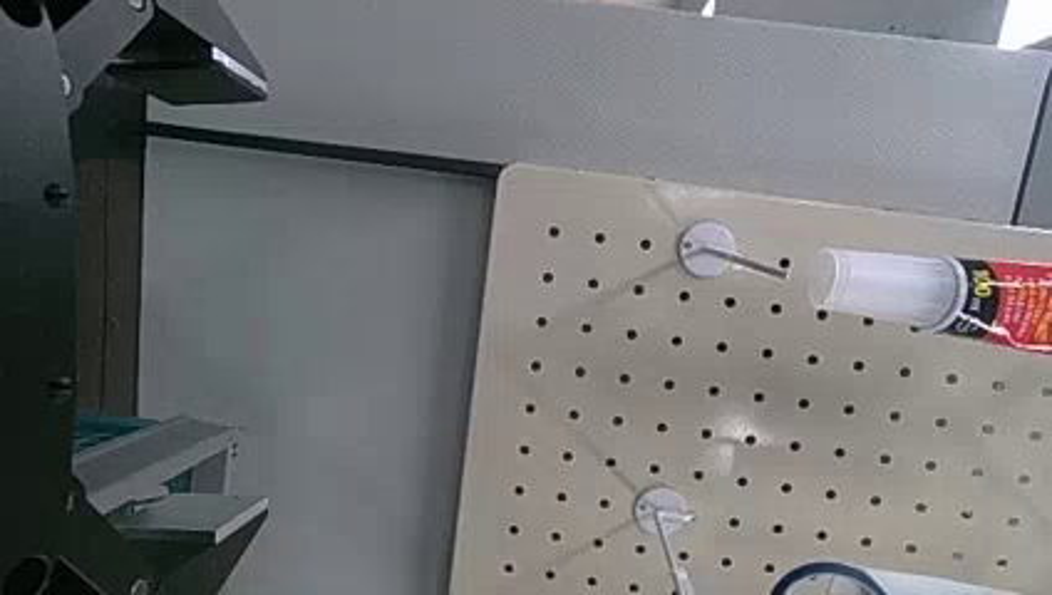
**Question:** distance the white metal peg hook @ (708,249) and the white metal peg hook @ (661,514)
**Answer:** Just about 7.0 inches.

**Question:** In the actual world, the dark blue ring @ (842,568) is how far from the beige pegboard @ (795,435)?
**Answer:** Somewhere around 3.5 inches.

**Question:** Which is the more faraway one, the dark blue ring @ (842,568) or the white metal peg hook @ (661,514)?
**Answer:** The more distant is the white metal peg hook.

